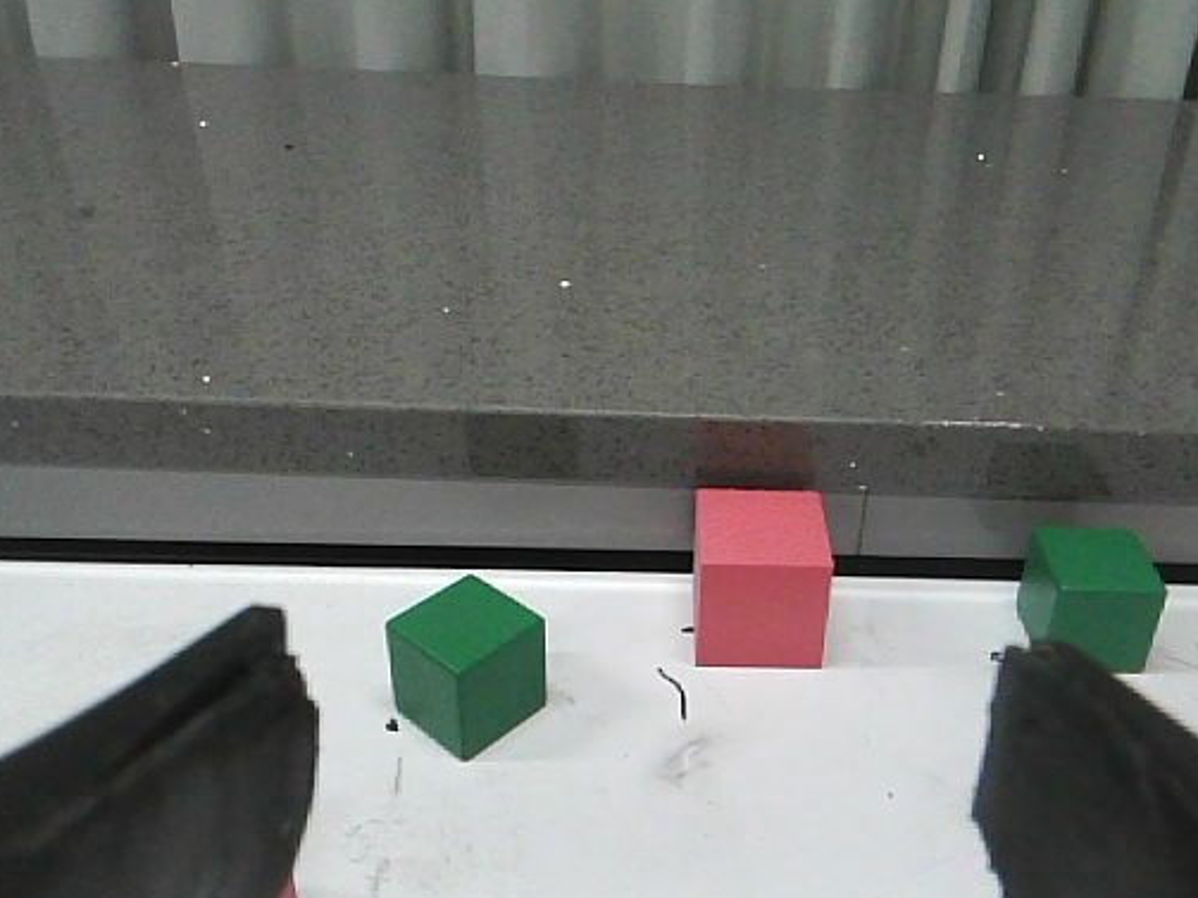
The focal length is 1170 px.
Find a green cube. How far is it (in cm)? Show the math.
Position in the image: (465, 646)
Opposite edges: (400, 710), (535, 613)
Apparent size = sqrt((535 - 400)**2 + (710 - 613)**2) = 166 px
Physical size ~ 7.2 cm
Distance = focal length * physical size / apparent size = 1170 * 7.2 / 166 = 50.7 cm
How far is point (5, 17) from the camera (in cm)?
111.3
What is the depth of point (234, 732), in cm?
9.2
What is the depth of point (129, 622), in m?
0.554
